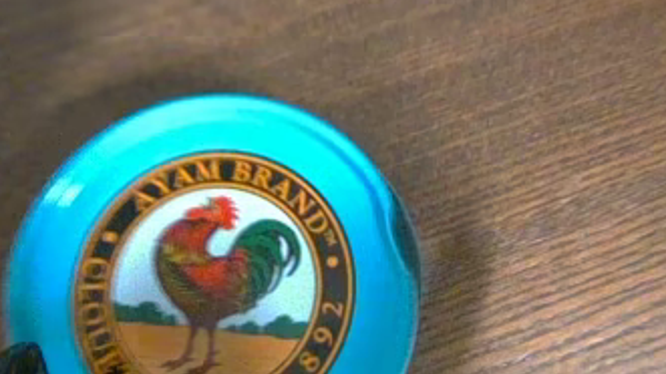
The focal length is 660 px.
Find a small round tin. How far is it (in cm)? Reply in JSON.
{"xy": [216, 268], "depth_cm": 11.7}
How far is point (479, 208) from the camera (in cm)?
15.4
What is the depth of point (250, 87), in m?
0.161
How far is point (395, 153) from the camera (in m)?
0.157
